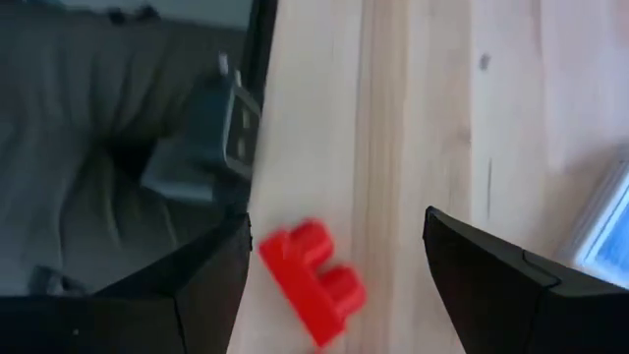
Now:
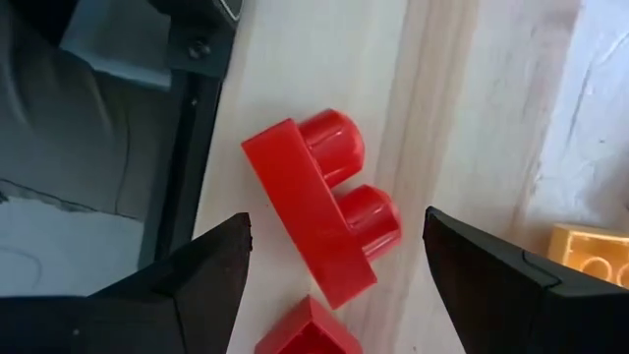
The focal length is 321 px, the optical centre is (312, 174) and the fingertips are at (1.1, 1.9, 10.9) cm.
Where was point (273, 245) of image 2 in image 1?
[279, 314]
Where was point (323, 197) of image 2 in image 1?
[310, 277]
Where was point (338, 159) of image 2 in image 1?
[317, 250]
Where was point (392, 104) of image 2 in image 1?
[355, 208]
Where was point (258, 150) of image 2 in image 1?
[266, 250]
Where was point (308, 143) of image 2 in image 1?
[296, 242]
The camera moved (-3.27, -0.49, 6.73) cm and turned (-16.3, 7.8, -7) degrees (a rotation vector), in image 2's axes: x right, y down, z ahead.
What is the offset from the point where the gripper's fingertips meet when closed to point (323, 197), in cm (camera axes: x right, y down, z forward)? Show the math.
Match in image 1: (310, 277)
Lens distortion: small
Without the rotation = (310, 277) rotated by (16.3, -7.8, 7) degrees = (260, 179)
Disparity in x = 260 - 323 = -63 px
Pixels from centre = 260 - 312 = -52 px
Depth = (focal length · move right - pixels from centre · move ahead) / disparity = (321 · (-3.27) - (-52) · 6.73) / (-63) = (-1049.67 - (-349.96)) / (-63) = -699.71 / (-63) = 11.1 cm
Right of the camera = (x - centre x) · depth / focal length = (323 - 312) · 11.1 / 321 = 0.4 cm
Down from the camera = (y - centre y) · depth / focal length = (197 - 174) · 11.1 / 321 = 0.8 cm
Offset = (right, down, depth) - fingertips = (0.4, 0.8, 11.1) - (1.1, 1.9, 10.9) = (-0.7, -1.1, 0.2) cm
Is that point where the fingertips would close? maybe
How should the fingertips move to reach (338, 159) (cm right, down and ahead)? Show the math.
Match in image 1: (317, 250)
Lens distortion: small
Without the rotation = (317, 250) rotated by (16.3, -7.8, 7) degrees = (270, 155)
Disparity in x = 270 - 338 = -68 px
Pixels from centre = 270 - 312 = -42 px
Depth = (focal length · move right - pixels from centre · move ahead) / disparity = (321 · (-3.27) - (-42) · 6.73) / (-68) = (-1049.67 - (-282.66)) / (-68) = -767.01 / (-68) = 11.3 cm
Right of the camera = (x - centre x) · depth / focal length = (338 - 312) · 11.3 / 321 = 0.9 cm
Down from the camera = (y - centre y) · depth / focal length = (159 - 174) · 11.3 / 321 = -0.5 cm
Offset = (right, down, depth) - fingertips = (0.9, -0.5, 11.3) - (1.1, 1.9, 10.9) = (-0.2, -2.4, 0.4) cm
Is that point where the fingertips would close? no
